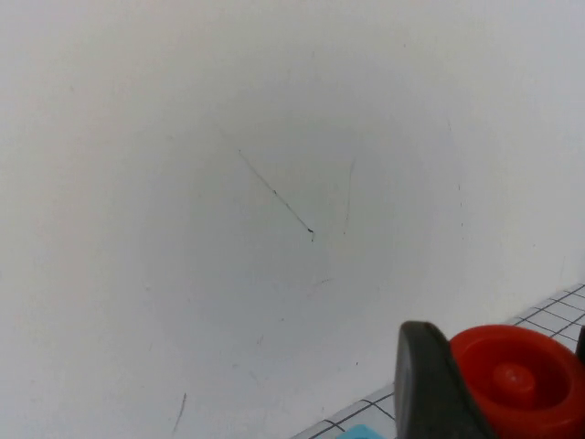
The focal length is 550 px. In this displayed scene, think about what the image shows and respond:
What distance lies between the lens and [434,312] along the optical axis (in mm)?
554

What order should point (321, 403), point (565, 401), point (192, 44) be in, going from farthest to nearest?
point (321, 403), point (192, 44), point (565, 401)

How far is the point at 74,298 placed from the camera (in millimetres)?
303

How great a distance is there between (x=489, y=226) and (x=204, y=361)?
0.354 m

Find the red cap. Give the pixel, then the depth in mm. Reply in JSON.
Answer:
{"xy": [518, 380], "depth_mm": 109}

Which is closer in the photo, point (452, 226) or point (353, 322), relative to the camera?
point (353, 322)

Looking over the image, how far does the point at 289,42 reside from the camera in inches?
14.16

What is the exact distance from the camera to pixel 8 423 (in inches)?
11.57

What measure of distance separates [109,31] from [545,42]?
1.517 feet

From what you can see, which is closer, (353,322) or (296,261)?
(296,261)

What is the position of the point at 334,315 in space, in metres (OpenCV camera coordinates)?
(0.032, 0.074, 0.452)

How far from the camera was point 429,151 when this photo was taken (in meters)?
0.486

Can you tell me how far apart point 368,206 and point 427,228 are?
0.296 feet

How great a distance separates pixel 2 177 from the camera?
0.267m

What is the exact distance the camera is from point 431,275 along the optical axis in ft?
1.760

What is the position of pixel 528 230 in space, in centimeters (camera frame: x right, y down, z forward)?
(27.2, 0.7, 65.1)

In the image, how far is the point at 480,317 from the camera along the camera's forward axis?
62.1 cm

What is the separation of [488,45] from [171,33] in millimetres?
320
